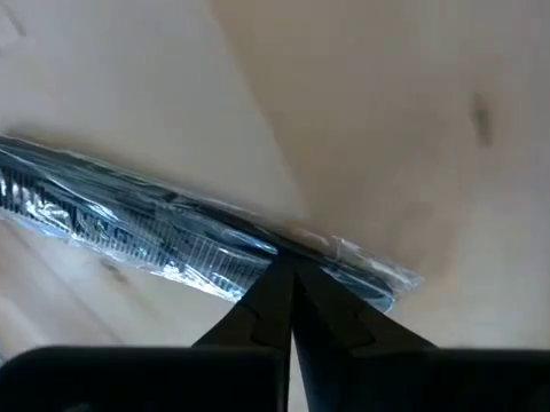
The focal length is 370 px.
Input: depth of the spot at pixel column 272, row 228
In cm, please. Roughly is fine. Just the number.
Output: 10
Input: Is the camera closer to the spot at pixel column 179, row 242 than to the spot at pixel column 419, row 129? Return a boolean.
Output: false
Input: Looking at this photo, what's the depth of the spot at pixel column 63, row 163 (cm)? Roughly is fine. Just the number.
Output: 9
